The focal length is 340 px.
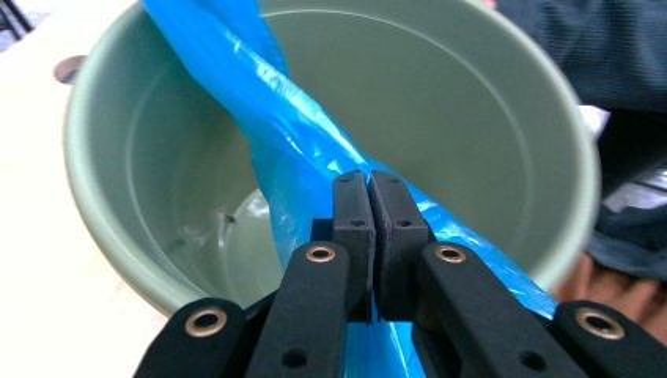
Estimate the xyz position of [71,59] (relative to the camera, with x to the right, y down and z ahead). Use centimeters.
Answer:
(-30.9, -15.4, 40.0)

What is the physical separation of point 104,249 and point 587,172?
0.179m

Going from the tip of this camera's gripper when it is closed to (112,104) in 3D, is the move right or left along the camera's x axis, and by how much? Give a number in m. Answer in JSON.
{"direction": "left", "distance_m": 0.102}

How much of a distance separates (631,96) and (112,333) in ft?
1.687

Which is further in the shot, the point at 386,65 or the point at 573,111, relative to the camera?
the point at 386,65

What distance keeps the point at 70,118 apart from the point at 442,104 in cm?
20.5

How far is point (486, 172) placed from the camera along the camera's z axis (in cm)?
20.7

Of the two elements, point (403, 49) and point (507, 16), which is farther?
point (507, 16)

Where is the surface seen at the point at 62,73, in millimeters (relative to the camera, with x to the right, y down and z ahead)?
(-311, -133, 387)

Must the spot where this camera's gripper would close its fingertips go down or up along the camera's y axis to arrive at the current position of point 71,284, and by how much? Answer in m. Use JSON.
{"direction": "down", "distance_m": 0.070}

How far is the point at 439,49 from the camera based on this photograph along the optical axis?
219 millimetres

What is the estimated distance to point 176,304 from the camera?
0.093 metres

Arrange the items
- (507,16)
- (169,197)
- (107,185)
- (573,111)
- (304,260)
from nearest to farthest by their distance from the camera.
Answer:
(304,260), (107,185), (573,111), (169,197), (507,16)

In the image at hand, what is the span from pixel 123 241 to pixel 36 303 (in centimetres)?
24.7

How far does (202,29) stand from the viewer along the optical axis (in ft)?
0.451

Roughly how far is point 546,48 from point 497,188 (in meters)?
0.221

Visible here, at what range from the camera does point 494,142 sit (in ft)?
0.663

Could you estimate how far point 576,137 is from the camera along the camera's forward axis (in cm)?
15.0

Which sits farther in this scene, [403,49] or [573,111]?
[403,49]

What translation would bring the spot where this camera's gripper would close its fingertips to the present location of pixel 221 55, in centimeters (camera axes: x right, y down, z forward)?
(-5.6, -6.2, 2.6)

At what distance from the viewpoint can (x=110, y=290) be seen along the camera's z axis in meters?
0.277

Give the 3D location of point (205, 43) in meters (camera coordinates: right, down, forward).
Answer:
(-0.052, -0.060, 0.138)

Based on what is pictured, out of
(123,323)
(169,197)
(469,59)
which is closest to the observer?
(169,197)

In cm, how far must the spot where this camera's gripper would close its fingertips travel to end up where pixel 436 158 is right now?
15.6

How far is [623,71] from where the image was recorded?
32.8 cm

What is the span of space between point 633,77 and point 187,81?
0.397m

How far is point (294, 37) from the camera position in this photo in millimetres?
224
